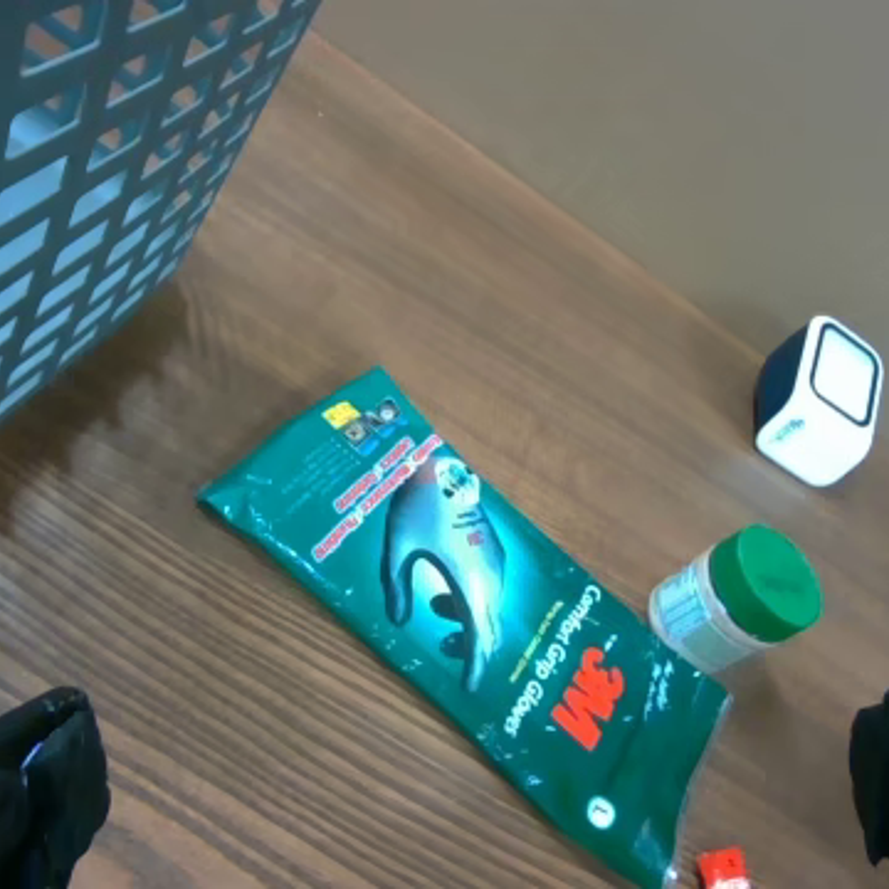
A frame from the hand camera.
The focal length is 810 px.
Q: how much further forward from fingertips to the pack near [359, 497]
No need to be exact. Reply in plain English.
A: The approach-axis offset between the TCP and the pack near [359, 497] is 0.29 m.
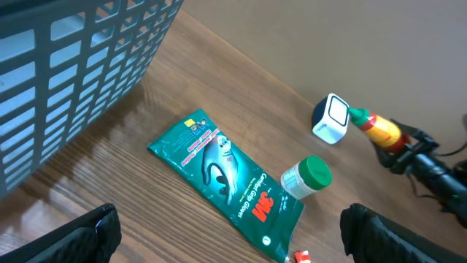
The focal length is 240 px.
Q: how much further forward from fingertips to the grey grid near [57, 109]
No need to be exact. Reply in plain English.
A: The approach-axis offset between the TCP and the grey grid near [57, 109] is 0.14 m.
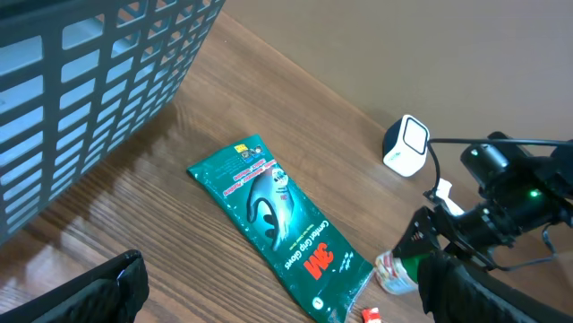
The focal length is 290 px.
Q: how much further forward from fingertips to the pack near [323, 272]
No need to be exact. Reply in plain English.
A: The approach-axis offset between the TCP and the pack near [323, 272] is 0.23 m.
